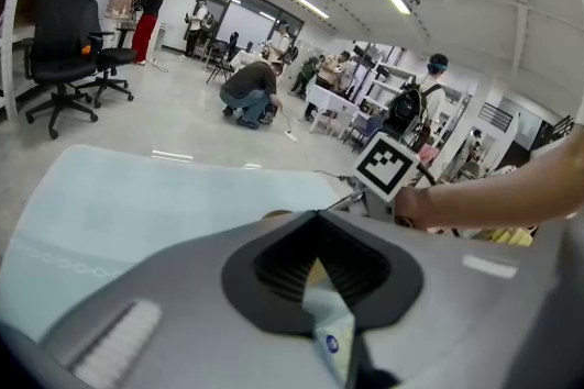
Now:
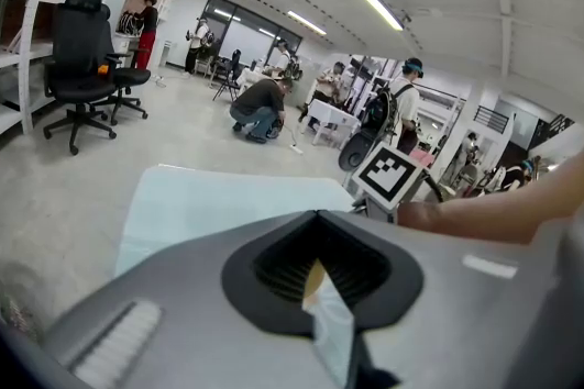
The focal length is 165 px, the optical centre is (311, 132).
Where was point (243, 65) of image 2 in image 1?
[239, 47]
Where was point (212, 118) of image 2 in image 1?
[204, 102]
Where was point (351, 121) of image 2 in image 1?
[351, 109]
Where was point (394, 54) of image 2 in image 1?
[400, 41]
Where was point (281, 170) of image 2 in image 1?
[272, 159]
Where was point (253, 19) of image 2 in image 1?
[253, 1]
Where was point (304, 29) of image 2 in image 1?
[306, 12]
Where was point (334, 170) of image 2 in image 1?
[331, 161]
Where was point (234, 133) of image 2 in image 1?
[225, 118]
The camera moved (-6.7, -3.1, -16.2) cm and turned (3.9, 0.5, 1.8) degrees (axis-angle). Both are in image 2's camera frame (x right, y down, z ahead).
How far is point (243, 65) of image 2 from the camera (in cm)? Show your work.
In image 1: (239, 47)
Lens distortion: too large to triangulate
Depth by eye ≈ 467.9 cm
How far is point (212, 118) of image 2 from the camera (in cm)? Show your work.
In image 1: (204, 102)
Lens distortion: too large to triangulate
Depth by eye ≈ 221.9 cm
